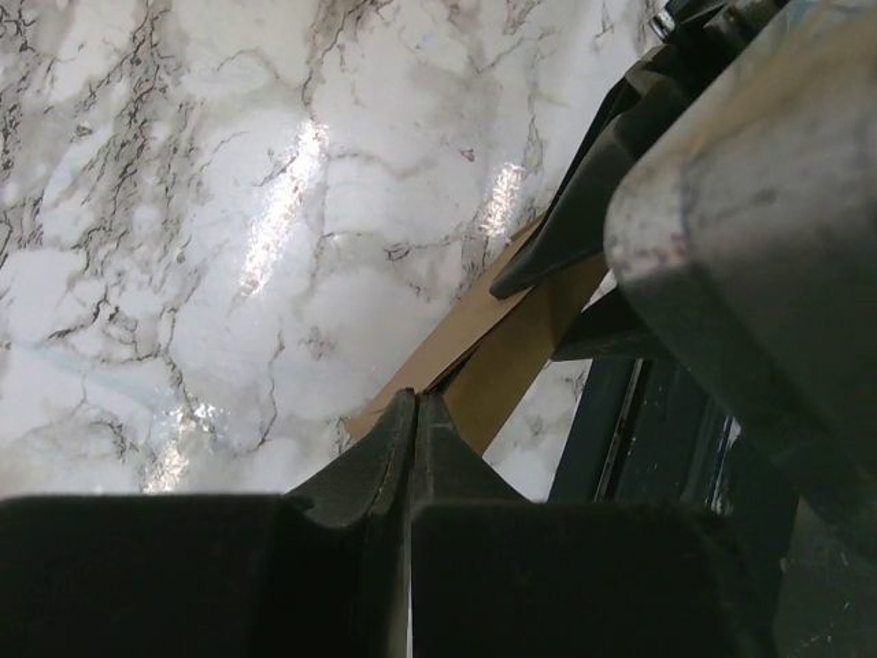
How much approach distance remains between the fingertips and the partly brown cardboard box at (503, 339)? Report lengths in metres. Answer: 0.028
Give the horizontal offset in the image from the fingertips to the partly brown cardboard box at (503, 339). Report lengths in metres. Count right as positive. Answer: +0.026
